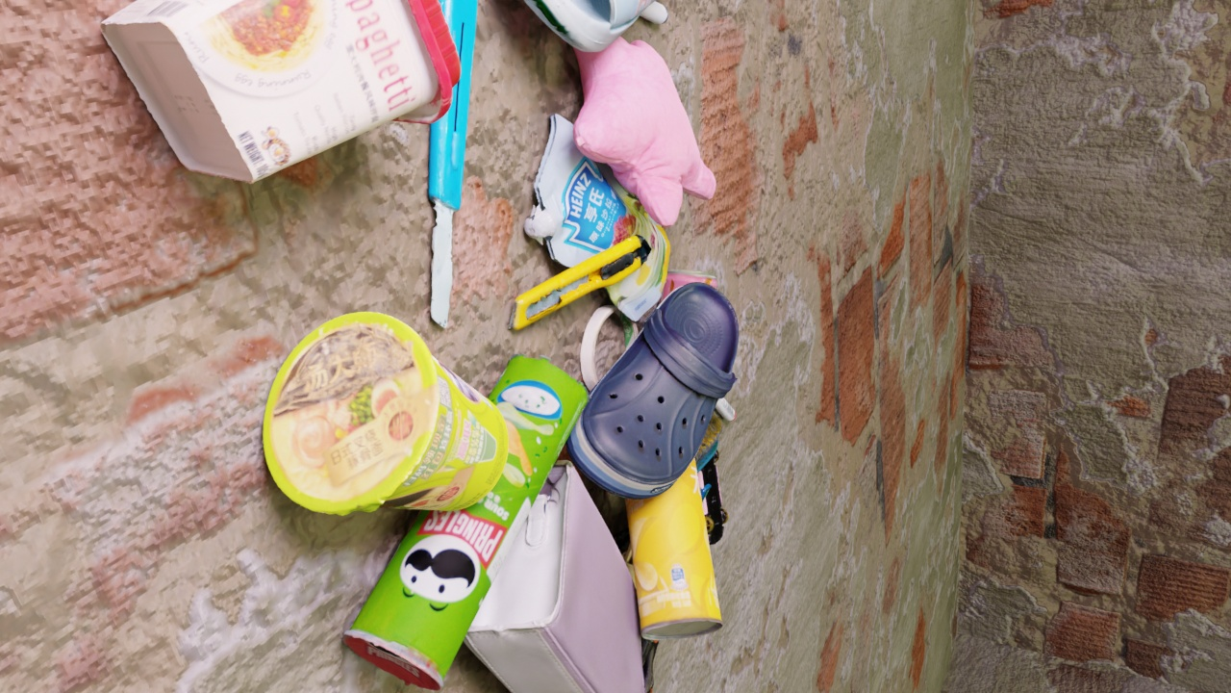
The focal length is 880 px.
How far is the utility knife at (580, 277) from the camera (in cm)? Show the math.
Opposite edges: (512, 318), (649, 245)
Physical size parallel to the image plane ~ 12.7 cm
Size in pixels = sqrt((649 - 512)**2 + (318 - 245)**2) = 155 px
Depth = focal length * physical size / size in pixels = 880 * 12.7 / 155 = 72.1 cm
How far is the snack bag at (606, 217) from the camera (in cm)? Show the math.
Opposite edges: (552, 115), (639, 320)
Physical size parallel to the image plane ~ 19.2 cm
Size in pixels = sqrt((639 - 552)**2 + (320 - 115)**2) = 223 px
Depth = focal length * physical size / size in pixels = 880 * 19.2 / 223 = 75.8 cm
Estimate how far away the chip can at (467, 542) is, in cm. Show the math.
Opposite edges: (567, 373), (386, 672)
Physical size parallel to the image plane ~ 24.4 cm
Size in pixels = sqrt((567 - 386)**2 + (672 - 373)**2) = 350 px
Depth = focal length * physical size / size in pixels = 880 * 24.4 / 350 = 61.3 cm
